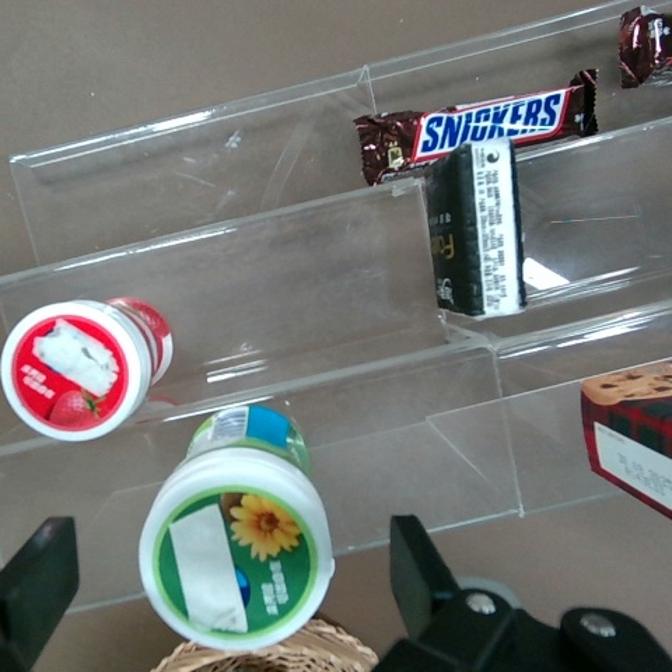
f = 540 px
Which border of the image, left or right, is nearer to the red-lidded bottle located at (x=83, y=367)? left
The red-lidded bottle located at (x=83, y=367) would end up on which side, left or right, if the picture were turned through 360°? left
